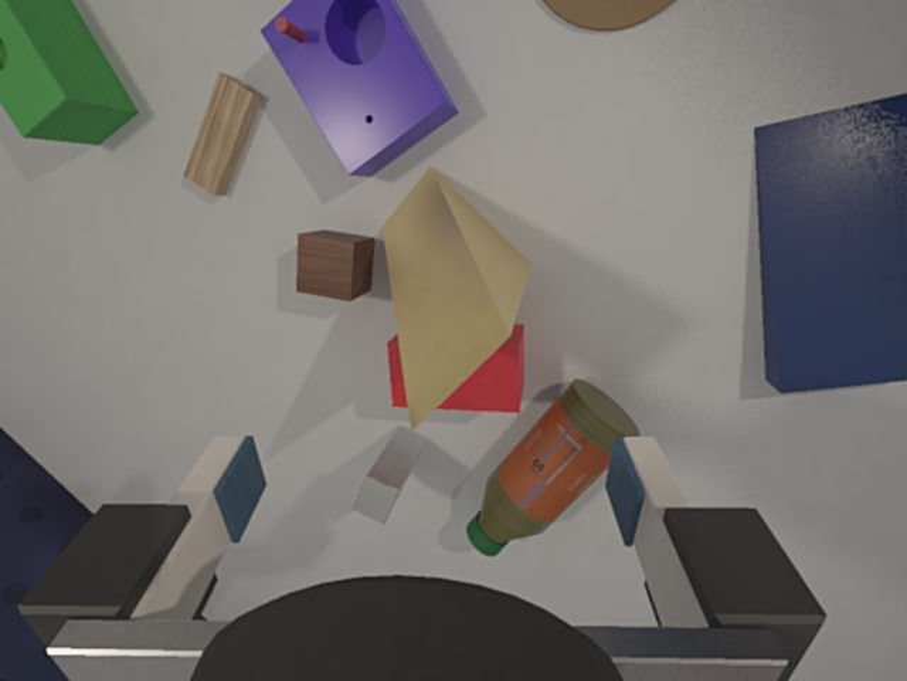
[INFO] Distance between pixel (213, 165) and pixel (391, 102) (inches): 5.5 inches
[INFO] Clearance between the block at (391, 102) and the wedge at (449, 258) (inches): 0.6 inches
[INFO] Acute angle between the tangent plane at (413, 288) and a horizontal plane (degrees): 62°
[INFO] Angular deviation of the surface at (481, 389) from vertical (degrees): 90°
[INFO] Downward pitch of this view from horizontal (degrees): 70°
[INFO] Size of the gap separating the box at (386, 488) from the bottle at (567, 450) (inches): 2.0 inches
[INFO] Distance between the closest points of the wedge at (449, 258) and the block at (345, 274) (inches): 0.4 inches
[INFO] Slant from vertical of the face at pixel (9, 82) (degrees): 90°
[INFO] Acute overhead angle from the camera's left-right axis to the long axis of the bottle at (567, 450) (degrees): 56°
